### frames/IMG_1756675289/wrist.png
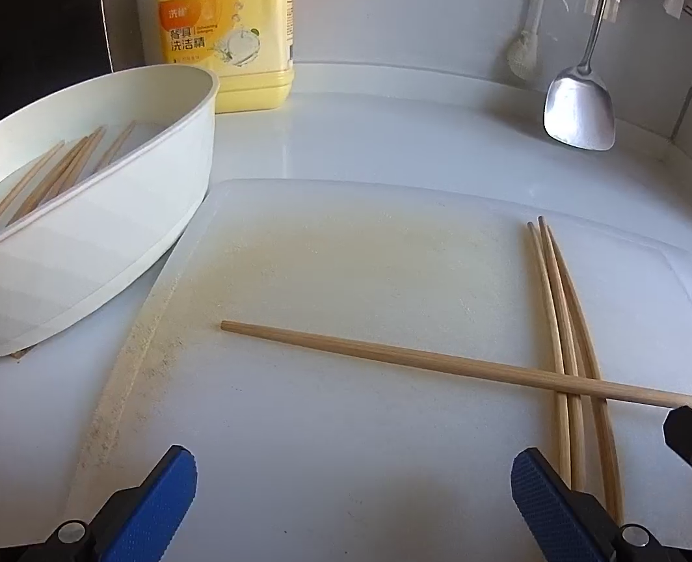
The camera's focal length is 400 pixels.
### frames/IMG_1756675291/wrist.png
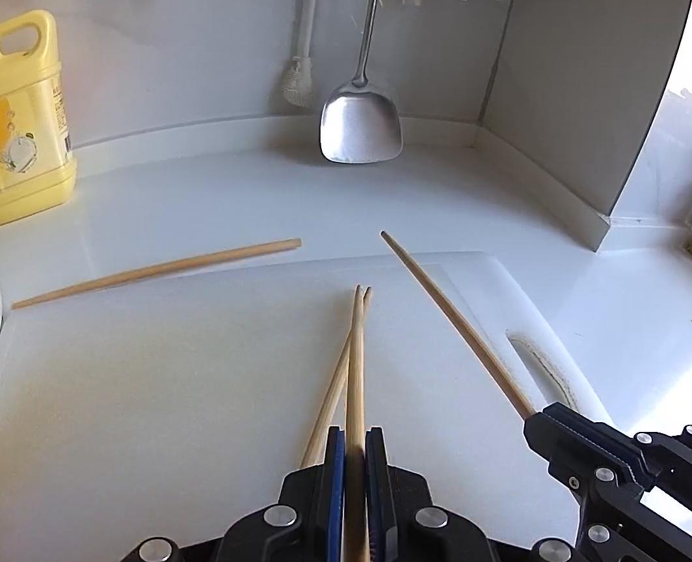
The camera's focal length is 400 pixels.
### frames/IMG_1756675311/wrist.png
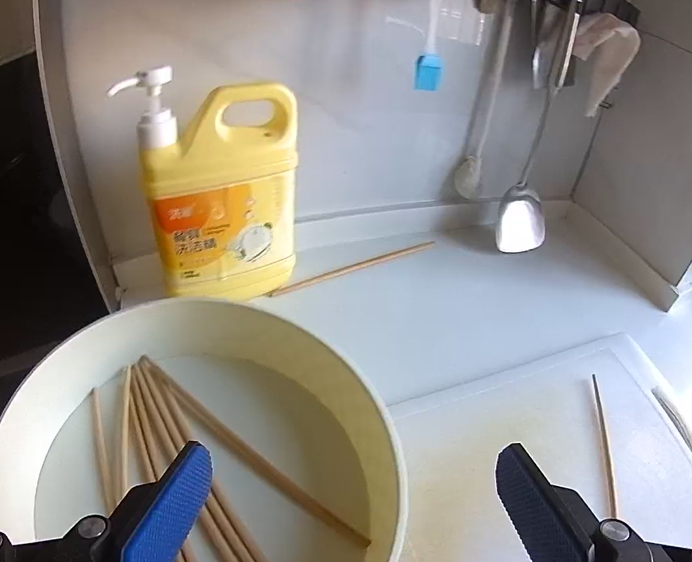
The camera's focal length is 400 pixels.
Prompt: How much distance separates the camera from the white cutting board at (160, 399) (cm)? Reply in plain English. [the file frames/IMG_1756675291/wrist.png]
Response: That's 18.6 cm.

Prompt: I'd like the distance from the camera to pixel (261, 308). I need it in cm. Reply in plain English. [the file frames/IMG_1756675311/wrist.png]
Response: Roughly 29.5 cm.

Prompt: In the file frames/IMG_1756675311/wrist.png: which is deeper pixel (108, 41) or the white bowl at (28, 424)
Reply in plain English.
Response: It would be pixel (108, 41).

